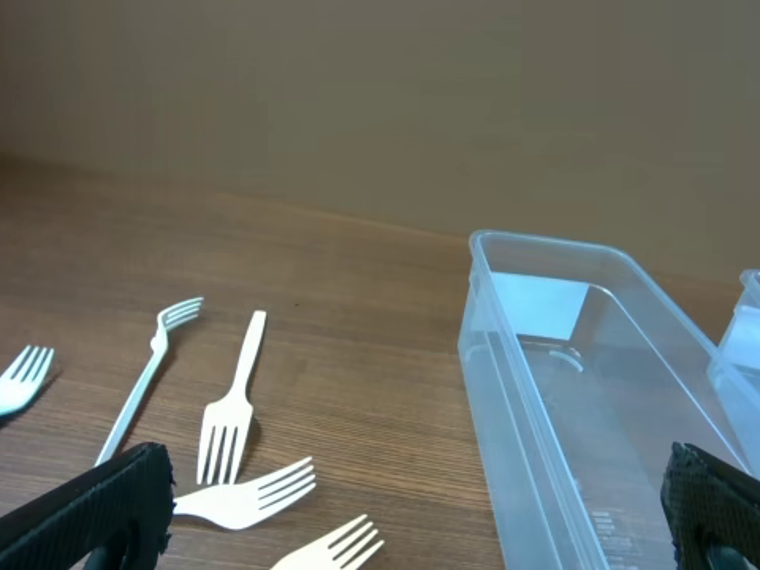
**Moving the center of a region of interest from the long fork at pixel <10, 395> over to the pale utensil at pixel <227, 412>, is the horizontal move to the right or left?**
Right.

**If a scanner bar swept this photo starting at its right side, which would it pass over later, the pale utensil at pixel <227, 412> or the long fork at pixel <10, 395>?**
The long fork.

